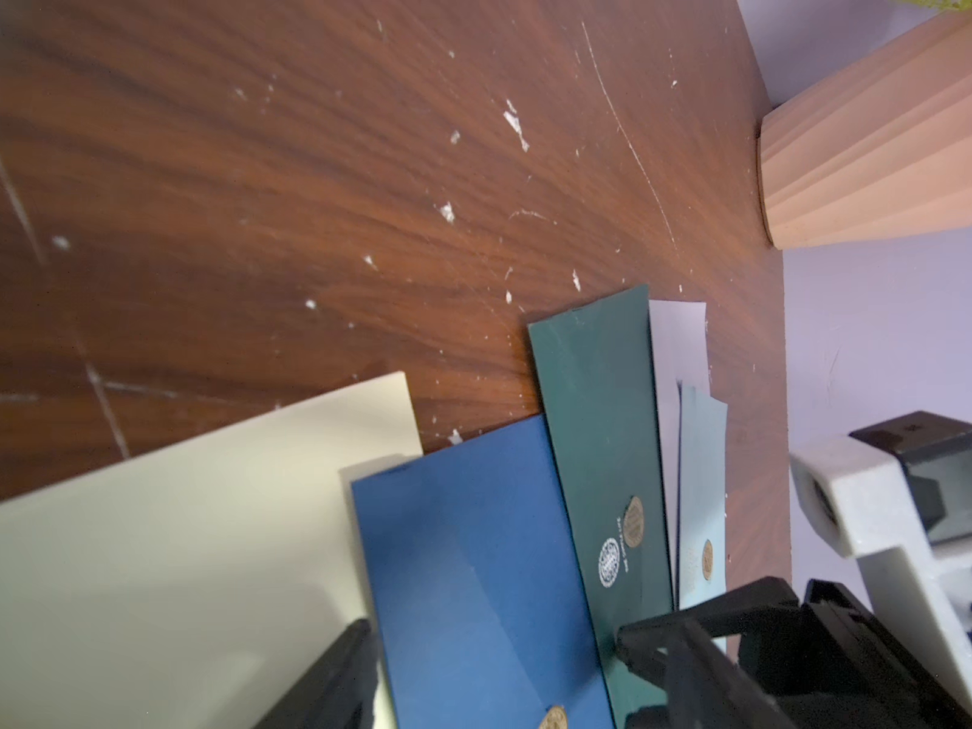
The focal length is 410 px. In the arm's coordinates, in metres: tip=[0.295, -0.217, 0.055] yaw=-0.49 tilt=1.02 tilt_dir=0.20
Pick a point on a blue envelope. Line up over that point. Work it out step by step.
Blue envelope: at (471, 567)
Spot straight below the gripper: (433, 598)
Error right in the picture ≈ 0.014 m
Error up in the picture ≈ 0.004 m
Picture right, in the arm's axes = (cos(yaw), sin(yaw)) = (cos(-0.49), sin(-0.49)) = (0.882, -0.471)
Picture up, in the arm's axes = (-sin(yaw), cos(yaw)) = (0.471, 0.882)
Move = error right × picture right + error up × picture up = 0.014 × (0.882, -0.471) + 0.004 × (0.471, 0.882) = (0.014, -0.003) m
Target = tip + move = (0.295, -0.217) + (0.014, -0.003) = (0.309, -0.220) m
Distance to move = √(0.014² + (-0.003)²) = 0.014 m
Lined up already (within 0.02 m)? 0.014 < 0.02, so yes
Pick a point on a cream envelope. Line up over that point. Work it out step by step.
Cream envelope: at (155, 567)
Spot straight below the gripper: (433, 598)
Error right in the picture ≈ -0.060 m
Error up in the picture ≈ 0.020 m
Picture right, in the arm's axes = (cos(yaw), sin(yaw)) = (cos(-0.49), sin(-0.49)) = (0.882, -0.471)
Picture up, in the arm's axes = (-sin(yaw), cos(yaw)) = (0.471, 0.882)
Move = error right × picture right + error up × picture up = -0.060 × (0.882, -0.471) + 0.020 × (0.471, 0.882) = (-0.044, 0.046) m
Target = tip + move = (0.295, -0.217) + (-0.044, 0.046) = (0.251, -0.171) m
Distance to move = √((-0.044)² + 0.046²) = 0.064 m
Lined up already (within 0.02 m)? 0.064 ≥ 0.02, so no
